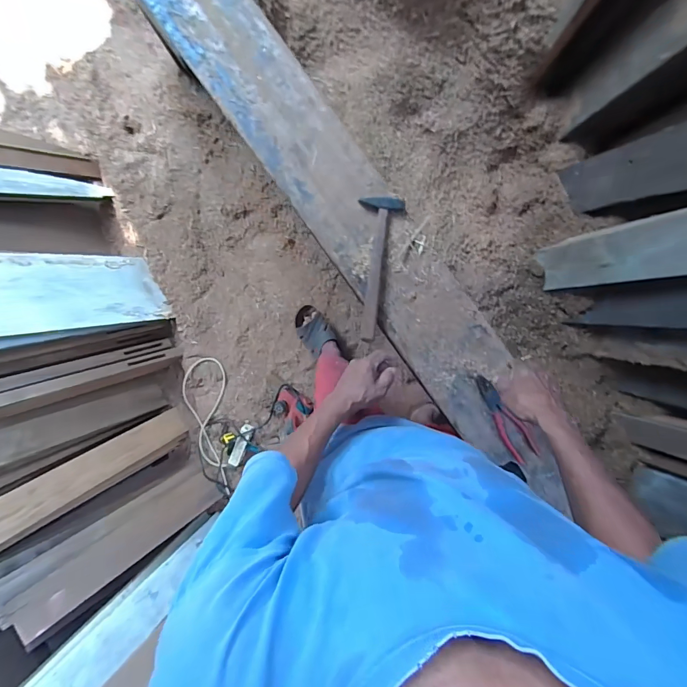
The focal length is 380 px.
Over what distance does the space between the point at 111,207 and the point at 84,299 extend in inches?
19.19

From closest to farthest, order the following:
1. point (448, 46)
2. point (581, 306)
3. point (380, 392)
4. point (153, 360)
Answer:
point (380, 392)
point (448, 46)
point (581, 306)
point (153, 360)

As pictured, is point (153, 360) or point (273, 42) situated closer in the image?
point (273, 42)

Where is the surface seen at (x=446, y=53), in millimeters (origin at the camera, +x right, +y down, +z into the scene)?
(259, -729, 952)

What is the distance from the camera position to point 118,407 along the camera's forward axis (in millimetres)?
1303

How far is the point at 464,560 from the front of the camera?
27.7 centimetres

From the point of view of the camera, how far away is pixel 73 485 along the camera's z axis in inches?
44.47

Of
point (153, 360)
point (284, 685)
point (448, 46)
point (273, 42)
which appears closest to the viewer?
point (284, 685)

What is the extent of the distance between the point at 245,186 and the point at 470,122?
0.804m

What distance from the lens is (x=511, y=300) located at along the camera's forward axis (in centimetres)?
115.5

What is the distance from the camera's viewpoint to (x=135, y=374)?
4.334 ft

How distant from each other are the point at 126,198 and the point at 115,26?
0.680 meters

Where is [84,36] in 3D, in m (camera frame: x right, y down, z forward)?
(-1.023, -1.211, 1.491)

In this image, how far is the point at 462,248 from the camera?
3.634 feet

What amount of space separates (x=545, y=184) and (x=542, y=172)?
3.3 centimetres

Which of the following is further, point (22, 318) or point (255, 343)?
point (255, 343)

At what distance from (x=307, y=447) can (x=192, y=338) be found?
102.0cm

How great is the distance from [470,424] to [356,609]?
1.899 feet

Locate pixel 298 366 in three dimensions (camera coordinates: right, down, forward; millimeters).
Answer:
(-168, 87, 1412)

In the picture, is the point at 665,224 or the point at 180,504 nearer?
the point at 665,224

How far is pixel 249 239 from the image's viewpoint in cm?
146.7

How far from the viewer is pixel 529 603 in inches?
9.38

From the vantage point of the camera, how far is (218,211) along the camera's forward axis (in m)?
1.456
